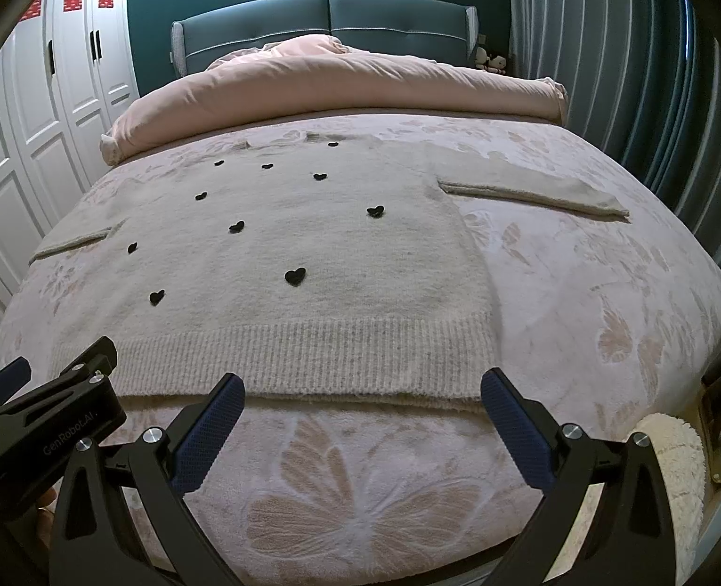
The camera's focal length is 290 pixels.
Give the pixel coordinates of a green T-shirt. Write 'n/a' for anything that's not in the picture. n/a
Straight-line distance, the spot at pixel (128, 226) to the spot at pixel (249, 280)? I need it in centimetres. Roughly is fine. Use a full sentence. Between the spot at pixel (128, 226) and the spot at pixel (249, 280), the distance is 29 cm.
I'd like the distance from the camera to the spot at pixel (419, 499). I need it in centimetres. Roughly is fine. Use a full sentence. From the viewpoint of this photo, the spot at pixel (419, 499) is 15 cm away.
